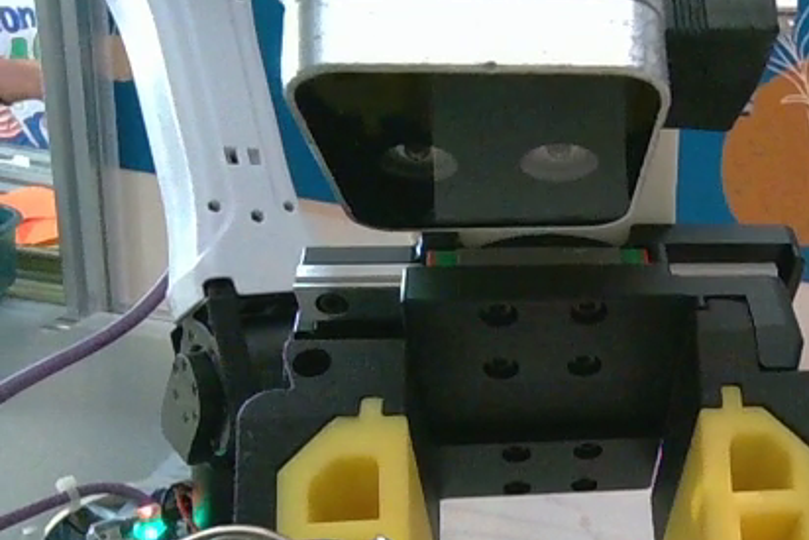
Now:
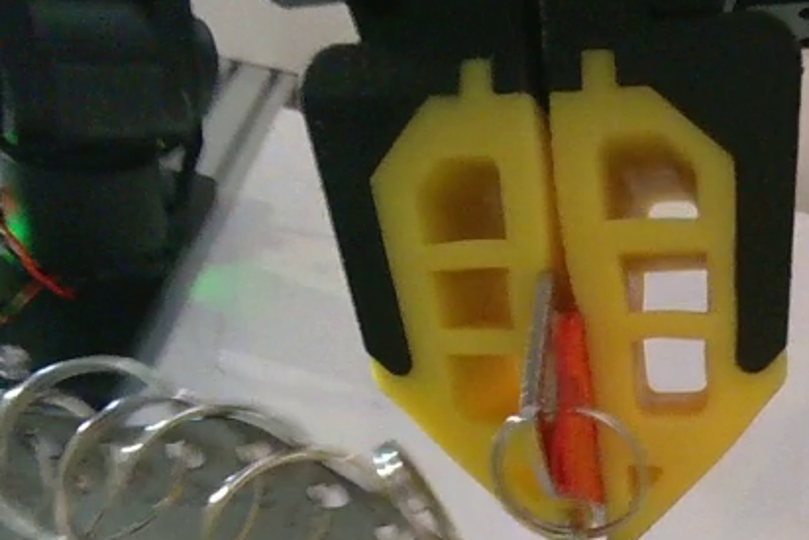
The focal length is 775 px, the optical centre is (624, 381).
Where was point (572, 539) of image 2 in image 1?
moved
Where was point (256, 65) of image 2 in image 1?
hidden
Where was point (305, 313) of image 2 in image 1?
out of view
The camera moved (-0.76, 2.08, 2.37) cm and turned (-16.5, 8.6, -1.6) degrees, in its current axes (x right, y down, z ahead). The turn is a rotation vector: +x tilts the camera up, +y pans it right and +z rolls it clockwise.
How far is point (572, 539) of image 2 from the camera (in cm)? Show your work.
Same point in image 1: it moved, so can't triangulate
Estimated depth: about 9.8 cm
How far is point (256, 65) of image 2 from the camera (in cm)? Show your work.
Same point in image 1: hidden, so can't triangulate
Estimated depth: about 62.2 cm
